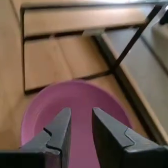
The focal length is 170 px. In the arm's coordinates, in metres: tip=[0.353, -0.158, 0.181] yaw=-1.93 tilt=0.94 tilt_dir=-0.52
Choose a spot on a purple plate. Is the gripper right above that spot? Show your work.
Purple plate: at (75, 104)
Spot straight below the gripper: (48, 159)
Gap right in the picture ≈ 0.047 m
Gap up in the picture ≈ 0.099 m
Picture right, in the arm's axes = (cos(yaw), sin(yaw)) = (cos(-1.93), sin(-1.93)) = (-0.352, -0.936)
Picture up, in the arm's axes = (-sin(yaw), cos(yaw)) = (0.936, -0.352)
Move = gap right · picture right + gap up · picture up = 0.047 · (-0.352, -0.936) + 0.099 · (0.936, -0.352) = (0.076, -0.079) m
New position = tip + move = (0.353, -0.158) + (0.076, -0.079) = (0.429, -0.237) m
Length of the move = √(0.076² + (-0.079)²) = 0.110 m
Lined up (within 0.02 m)? 0.110 ≥ 0.02, so no
